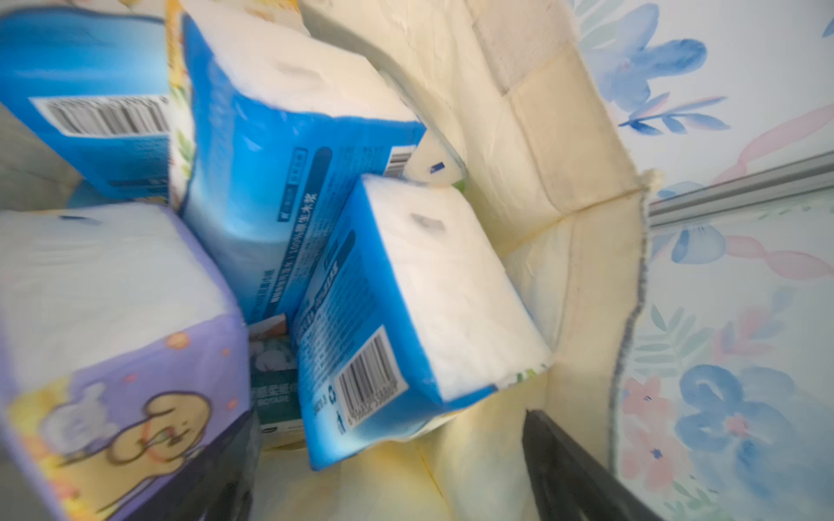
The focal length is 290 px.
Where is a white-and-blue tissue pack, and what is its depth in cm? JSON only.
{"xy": [415, 333], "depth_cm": 10.5}
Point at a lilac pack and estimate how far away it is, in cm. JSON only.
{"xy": [126, 361], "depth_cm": 8.0}
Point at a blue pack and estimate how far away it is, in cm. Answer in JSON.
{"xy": [82, 60], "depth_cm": 12.4}
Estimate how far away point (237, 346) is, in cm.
10.4
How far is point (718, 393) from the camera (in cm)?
36.7
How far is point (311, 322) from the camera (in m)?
0.172
